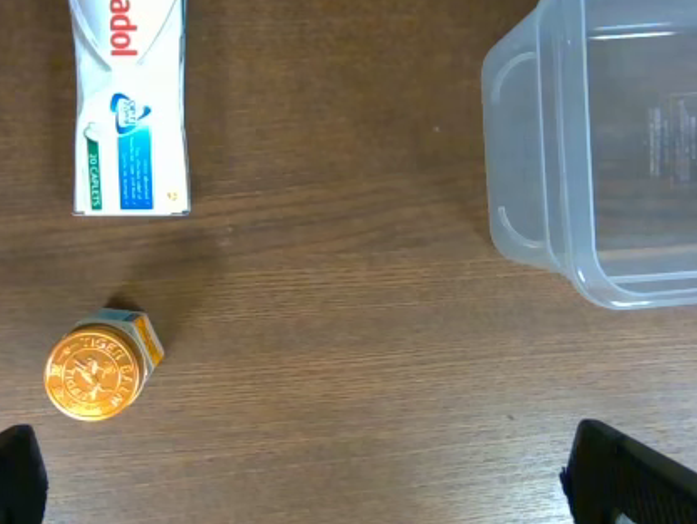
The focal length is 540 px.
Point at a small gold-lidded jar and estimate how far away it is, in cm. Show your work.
Location: (106, 357)
Opposite edges: (72, 331), (136, 395)
Size in pixels = √((136 − 72)² + (395 − 331)²) = 91 px
True size ≈ 3.7 cm
Distance = focal length × true size ÷ size in pixels = 540 × 3.7 ÷ 91 = 22.0 cm
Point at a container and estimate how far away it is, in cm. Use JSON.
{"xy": [664, 77], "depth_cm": 28.8}
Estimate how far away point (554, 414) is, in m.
0.296
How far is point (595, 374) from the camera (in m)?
0.297
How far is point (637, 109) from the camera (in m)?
0.287
